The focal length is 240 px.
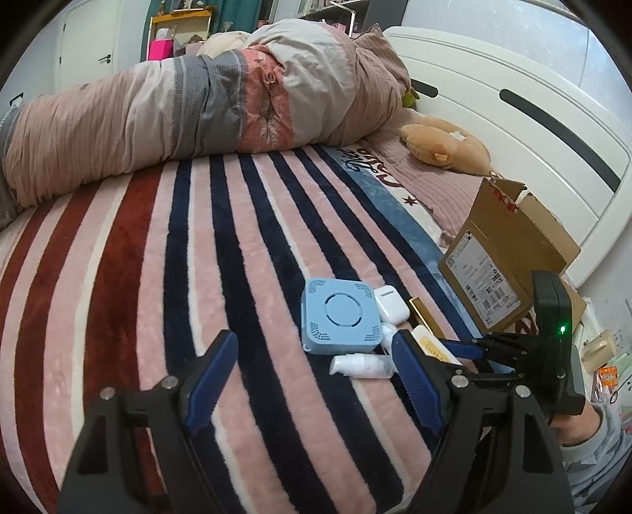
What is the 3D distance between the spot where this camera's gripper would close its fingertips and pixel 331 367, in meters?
0.108

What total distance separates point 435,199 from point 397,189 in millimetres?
96

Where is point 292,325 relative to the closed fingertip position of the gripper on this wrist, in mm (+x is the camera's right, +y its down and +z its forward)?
(-23, 26, 118)

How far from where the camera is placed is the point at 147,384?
6.54 inches

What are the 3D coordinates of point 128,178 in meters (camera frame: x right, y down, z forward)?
(-0.384, -0.183, 0.366)

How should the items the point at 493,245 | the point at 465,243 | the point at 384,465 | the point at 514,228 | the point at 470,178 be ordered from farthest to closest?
the point at 470,178 > the point at 465,243 > the point at 493,245 > the point at 514,228 > the point at 384,465

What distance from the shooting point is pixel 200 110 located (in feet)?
1.164

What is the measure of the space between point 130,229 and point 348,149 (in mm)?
589

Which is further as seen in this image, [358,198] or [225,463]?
[358,198]

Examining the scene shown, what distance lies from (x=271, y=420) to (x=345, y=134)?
25.27 inches

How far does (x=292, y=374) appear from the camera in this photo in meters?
0.213

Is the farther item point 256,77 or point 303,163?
point 303,163

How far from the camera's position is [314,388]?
0.683 feet

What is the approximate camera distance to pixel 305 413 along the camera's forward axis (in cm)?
18.9

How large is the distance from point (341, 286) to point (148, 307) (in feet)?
0.714

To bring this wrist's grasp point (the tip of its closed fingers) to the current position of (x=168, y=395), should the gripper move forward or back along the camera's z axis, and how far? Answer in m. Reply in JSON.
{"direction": "back", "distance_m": 0.065}

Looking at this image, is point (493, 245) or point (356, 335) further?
point (493, 245)

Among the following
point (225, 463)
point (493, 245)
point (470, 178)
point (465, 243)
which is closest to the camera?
point (225, 463)

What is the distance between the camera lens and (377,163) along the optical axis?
1.945 ft

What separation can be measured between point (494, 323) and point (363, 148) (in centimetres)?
59.8

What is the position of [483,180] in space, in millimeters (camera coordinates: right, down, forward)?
(210, -108, 236)

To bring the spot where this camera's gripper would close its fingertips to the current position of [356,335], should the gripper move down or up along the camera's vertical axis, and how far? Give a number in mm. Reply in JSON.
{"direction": "down", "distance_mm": 32}

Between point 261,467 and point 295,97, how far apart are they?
0.583 metres

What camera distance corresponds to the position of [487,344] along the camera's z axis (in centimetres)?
20.2

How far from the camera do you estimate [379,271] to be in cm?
33.2

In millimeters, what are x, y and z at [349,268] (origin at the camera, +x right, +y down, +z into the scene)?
(46, 1, 323)

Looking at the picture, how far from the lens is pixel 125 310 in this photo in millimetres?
206
